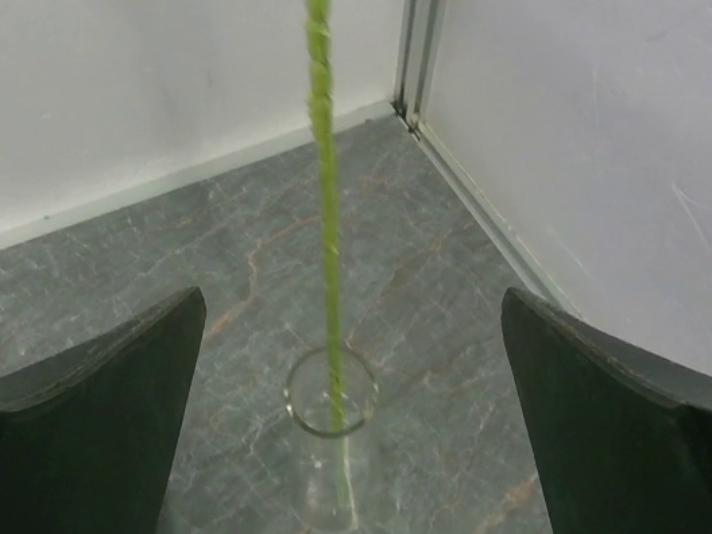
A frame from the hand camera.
Relative to my fingers, the vase is on my left.
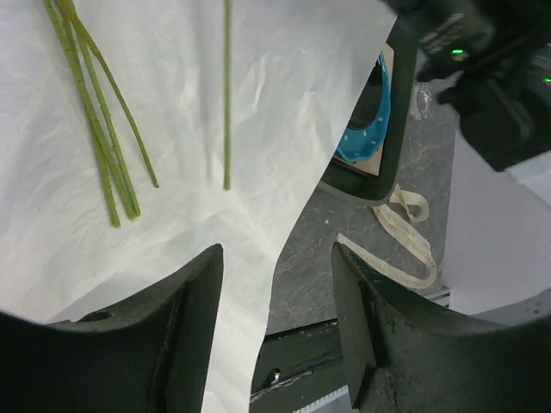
Relative to my fingers, the stem at [81, 30] is on my left.
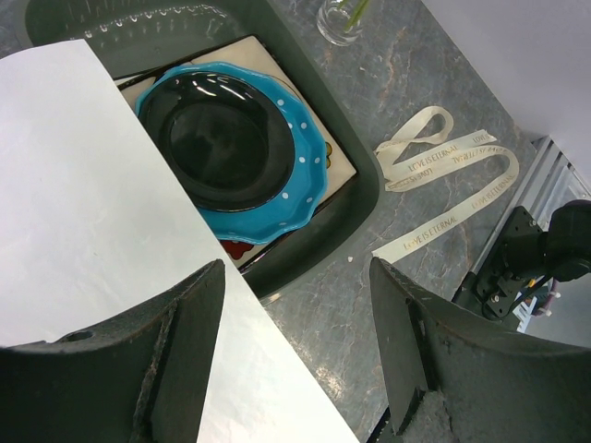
Relative to my fingers, the white paper at [102, 228] is on my left.
